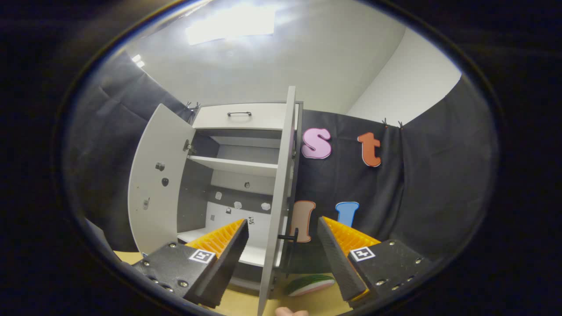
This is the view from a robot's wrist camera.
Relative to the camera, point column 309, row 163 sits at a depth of 82 cm.
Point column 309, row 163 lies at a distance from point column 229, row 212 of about 58 cm.
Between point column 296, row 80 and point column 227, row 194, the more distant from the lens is point column 296, row 80.
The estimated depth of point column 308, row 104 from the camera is 223 cm.
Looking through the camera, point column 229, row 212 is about 76 cm away.
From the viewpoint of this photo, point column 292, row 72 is 156 cm away.
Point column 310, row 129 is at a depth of 88 cm.
